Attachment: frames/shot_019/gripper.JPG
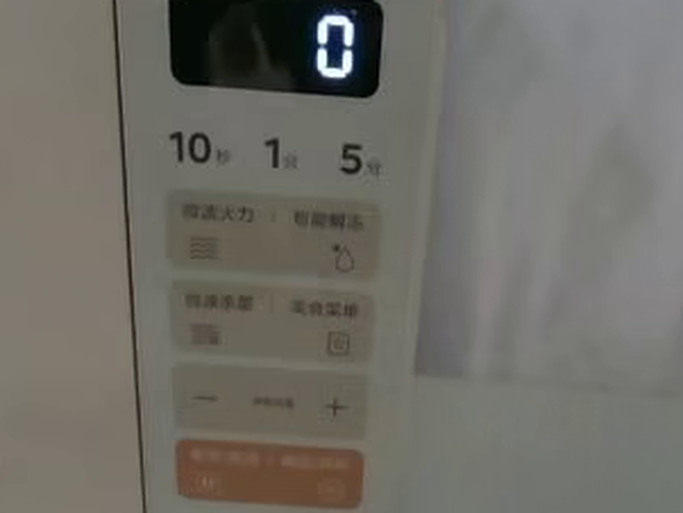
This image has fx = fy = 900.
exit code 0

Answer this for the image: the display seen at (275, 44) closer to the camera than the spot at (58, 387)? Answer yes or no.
Yes.
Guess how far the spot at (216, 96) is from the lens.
26.4cm.
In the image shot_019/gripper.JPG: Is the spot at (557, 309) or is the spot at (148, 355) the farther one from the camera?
The spot at (557, 309).
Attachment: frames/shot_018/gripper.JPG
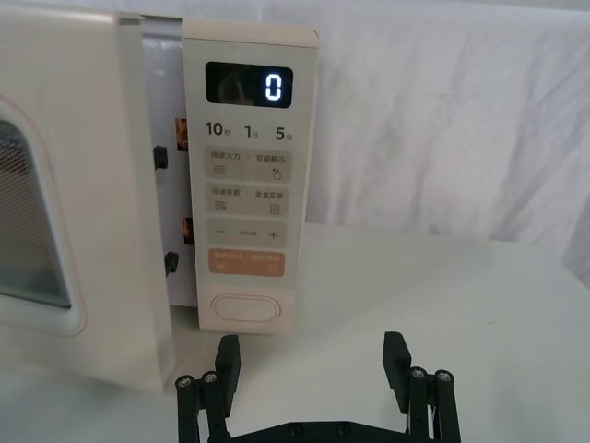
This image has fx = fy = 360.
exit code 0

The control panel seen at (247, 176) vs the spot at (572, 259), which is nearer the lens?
The control panel seen at (247, 176).
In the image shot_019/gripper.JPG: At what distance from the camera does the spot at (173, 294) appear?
28.8cm.
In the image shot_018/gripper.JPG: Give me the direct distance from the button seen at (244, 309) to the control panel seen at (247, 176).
13.4cm.
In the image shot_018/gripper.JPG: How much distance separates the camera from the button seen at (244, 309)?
34.2cm.
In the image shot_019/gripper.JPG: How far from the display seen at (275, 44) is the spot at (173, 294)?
8.4cm.
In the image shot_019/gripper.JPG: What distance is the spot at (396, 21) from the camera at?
25.3cm.
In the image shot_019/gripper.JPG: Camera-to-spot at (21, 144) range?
27.3cm.
